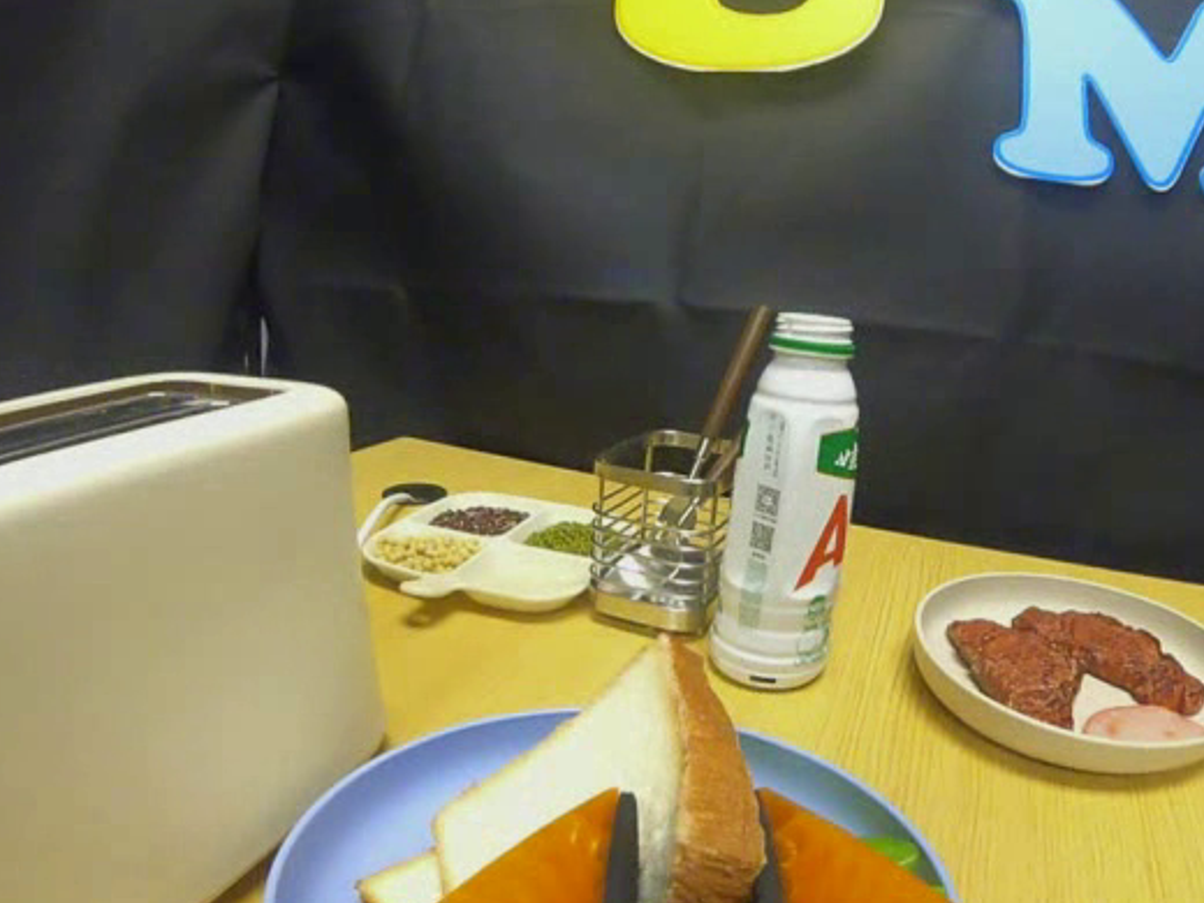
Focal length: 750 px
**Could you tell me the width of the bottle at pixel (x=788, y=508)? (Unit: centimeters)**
5.6 cm

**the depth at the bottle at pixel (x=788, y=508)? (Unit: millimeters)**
343 mm

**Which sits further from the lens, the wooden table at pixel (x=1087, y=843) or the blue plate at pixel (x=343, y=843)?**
the wooden table

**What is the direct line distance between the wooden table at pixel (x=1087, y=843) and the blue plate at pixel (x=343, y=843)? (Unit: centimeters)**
28.5 cm

